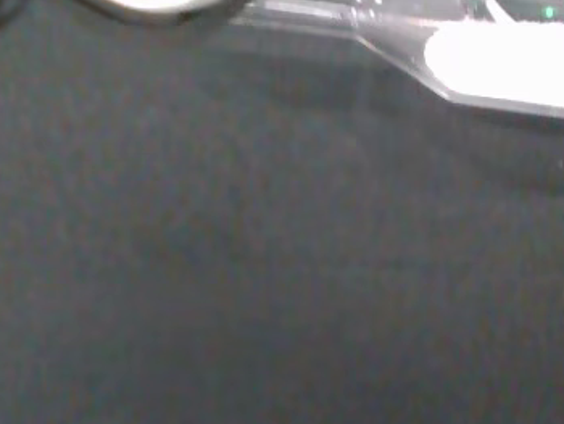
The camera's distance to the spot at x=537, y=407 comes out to 20.5 cm.
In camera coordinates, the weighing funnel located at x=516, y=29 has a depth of 23.3 cm.
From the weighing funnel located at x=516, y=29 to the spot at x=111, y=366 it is 12.1 cm.
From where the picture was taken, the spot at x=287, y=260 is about 22.2 cm away.
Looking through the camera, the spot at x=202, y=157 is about 23.5 cm away.
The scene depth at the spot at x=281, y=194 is 23.0 cm.
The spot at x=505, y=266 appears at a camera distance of 22.0 cm.
